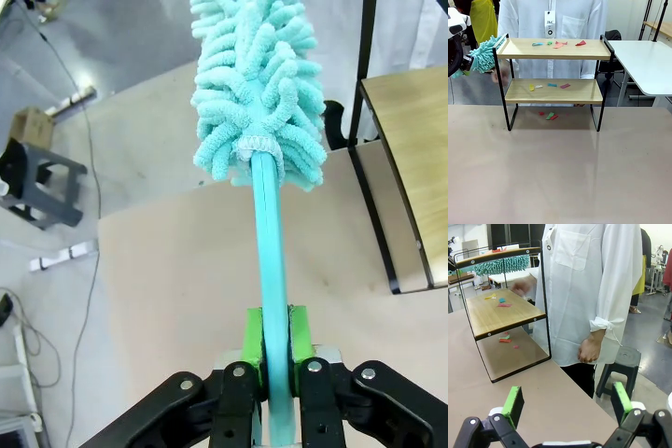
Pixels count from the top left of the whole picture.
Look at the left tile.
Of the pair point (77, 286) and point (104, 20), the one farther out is point (104, 20).
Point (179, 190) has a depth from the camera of 1.55m.
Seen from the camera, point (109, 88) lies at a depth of 1.86m.
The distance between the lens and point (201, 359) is 0.43m.
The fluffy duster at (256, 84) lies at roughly 0.13m from the camera.
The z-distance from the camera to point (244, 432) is 0.08m.
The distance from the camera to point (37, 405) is 1.47m.
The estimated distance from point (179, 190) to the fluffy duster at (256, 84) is 1.44m.
